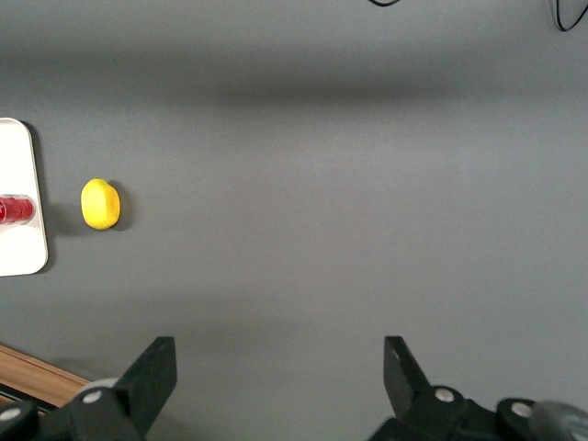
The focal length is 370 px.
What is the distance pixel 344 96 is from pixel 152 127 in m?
0.301

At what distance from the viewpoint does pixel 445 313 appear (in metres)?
0.615

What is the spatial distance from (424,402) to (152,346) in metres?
0.092

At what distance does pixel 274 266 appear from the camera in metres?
0.599

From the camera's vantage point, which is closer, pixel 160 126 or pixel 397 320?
pixel 160 126

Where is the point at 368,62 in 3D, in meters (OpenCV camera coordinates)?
(0.106, -0.237, 0.559)

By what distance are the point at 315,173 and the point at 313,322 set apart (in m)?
0.250

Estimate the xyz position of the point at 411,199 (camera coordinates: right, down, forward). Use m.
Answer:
(0.180, -0.029, 0.587)

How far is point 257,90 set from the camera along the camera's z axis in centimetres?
56.3

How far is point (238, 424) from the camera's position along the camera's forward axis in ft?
2.102

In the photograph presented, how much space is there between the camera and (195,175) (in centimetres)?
57.9

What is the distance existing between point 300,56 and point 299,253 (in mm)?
306

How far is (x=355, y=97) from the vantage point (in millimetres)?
566

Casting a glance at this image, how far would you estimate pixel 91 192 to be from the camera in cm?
53.9

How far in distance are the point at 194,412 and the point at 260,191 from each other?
15.86 inches

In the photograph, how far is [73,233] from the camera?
0.592 metres

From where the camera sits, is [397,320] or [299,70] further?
[397,320]

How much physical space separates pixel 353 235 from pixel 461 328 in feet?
0.806

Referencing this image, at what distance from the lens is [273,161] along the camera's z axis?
0.577 meters

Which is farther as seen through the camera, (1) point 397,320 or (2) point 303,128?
(1) point 397,320

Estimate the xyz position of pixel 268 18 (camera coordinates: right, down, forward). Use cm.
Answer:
(-4.6, -30.0, 55.1)
